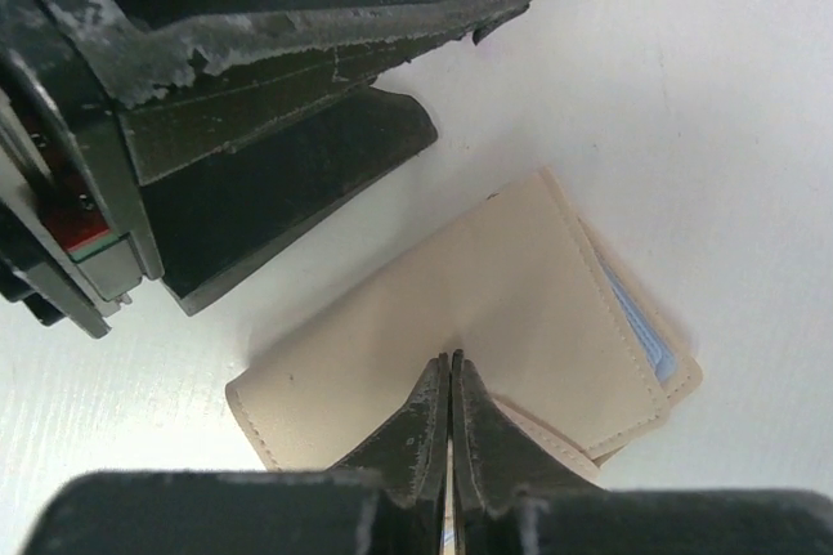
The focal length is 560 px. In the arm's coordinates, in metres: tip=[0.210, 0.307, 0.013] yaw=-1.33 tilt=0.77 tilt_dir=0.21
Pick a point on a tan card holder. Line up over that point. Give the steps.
Tan card holder: at (510, 303)
Spot straight below the gripper: (448, 363)
Gap right in the image ~ 0.017 m
Gap up in the image ~ 0.019 m
Image right, in the arm's axes = (cos(yaw), sin(yaw)) = (cos(-1.33), sin(-1.33)) = (0.238, -0.971)
Image up, in the arm's axes = (-sin(yaw), cos(yaw)) = (0.971, 0.238)
Move = gap right * image right + gap up * image up = 0.017 * (0.238, -0.971) + 0.019 * (0.971, 0.238) = (0.022, -0.012) m
Target = tip + move = (0.210, 0.307) + (0.022, -0.012) = (0.232, 0.295) m
Length of the move = sqrt(0.022**2 + (-0.012)**2) = 0.025 m
Lined up to begin with (within 0.02 m)? 0.025 >= 0.02, so no
